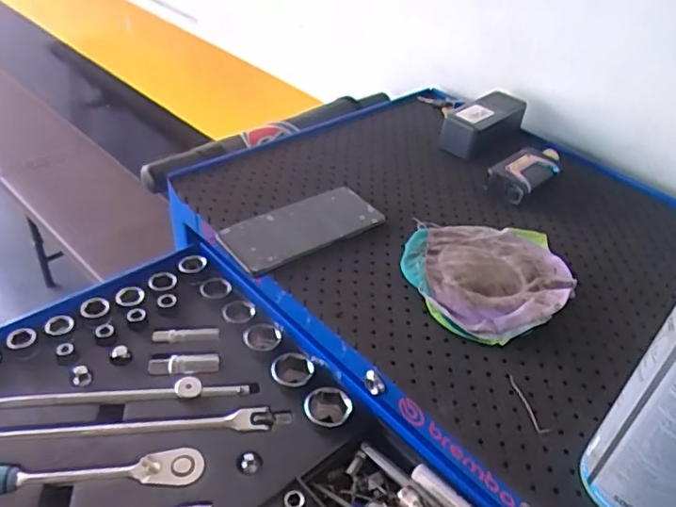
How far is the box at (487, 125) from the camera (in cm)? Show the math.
Endpoints: (440, 148), (517, 98)
Physical size ~ 12.0 cm
Apparent size = sqrt((517 - 440)**2 + (148 - 98)**2) = 92 px
Focal length ~ 570 px
Distance from the camera = focal length * physical size / apparent size = 570 * 12.0 / 92 = 74.3 cm
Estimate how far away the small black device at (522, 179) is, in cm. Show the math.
Endpoints: (494, 194), (553, 149)
Physical size ~ 8.9 cm
Apparent size = sqrt((553 - 494)**2 + (194 - 149)**2) = 74 px
Distance from the camera = focal length * physical size / apparent size = 570 * 8.9 / 74 = 68.6 cm
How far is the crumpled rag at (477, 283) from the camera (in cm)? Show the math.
Endpoints: (399, 268), (577, 282)
Physical size ~ 16.8 cm
Apparent size = sqrt((577 - 399)**2 + (282 - 268)**2) = 179 px
Distance from the camera = focal length * physical size / apparent size = 570 * 16.8 / 179 = 53.5 cm
